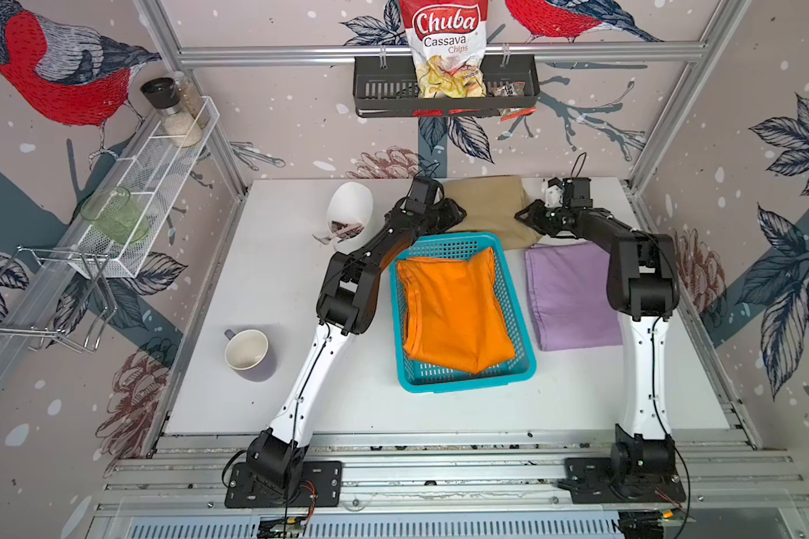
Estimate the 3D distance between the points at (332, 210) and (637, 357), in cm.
70.1
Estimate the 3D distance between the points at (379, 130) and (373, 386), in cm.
66.5
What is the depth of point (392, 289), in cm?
89.6
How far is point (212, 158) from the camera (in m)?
1.15
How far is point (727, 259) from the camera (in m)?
0.95
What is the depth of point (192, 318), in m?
1.02
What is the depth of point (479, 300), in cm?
91.8
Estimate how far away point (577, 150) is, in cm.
122.2
